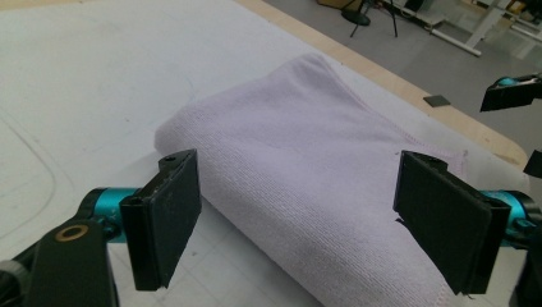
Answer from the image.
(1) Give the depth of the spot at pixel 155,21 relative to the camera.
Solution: 326 millimetres
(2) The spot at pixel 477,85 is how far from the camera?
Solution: 2173 millimetres
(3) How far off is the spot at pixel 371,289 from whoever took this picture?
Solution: 133 millimetres
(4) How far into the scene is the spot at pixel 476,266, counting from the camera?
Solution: 65 millimetres
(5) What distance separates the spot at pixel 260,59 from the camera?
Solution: 326 millimetres
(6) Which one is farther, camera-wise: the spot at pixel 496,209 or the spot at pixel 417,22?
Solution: The spot at pixel 417,22
